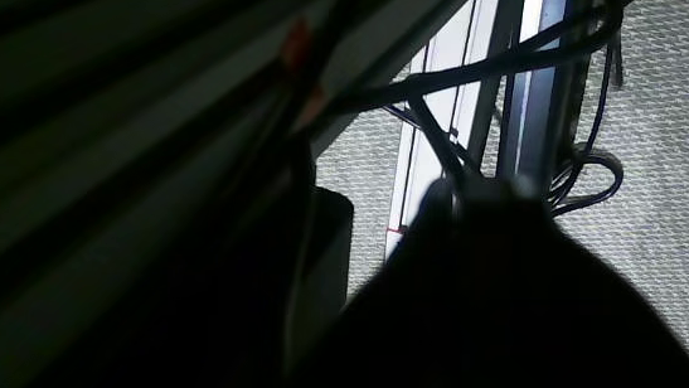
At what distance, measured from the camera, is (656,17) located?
49.5cm

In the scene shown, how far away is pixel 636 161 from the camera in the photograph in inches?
21.92

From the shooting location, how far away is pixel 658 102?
52.6cm

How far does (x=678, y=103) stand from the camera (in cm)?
51.9

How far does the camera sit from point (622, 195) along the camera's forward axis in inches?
22.76
